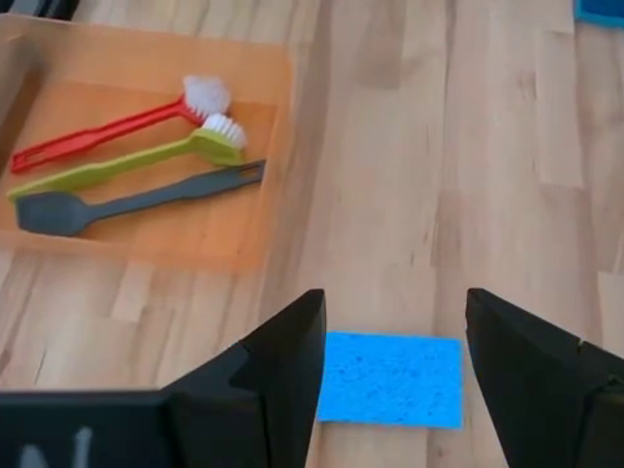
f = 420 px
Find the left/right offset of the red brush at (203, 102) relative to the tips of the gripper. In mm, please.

Roughly 145 mm to the left.

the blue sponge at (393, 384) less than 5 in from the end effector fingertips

No

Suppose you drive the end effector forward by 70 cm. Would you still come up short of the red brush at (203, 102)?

No

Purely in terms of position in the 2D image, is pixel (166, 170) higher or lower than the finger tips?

Pixel (166, 170) is higher in the 2D image.

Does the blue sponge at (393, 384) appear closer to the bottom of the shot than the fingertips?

Yes.

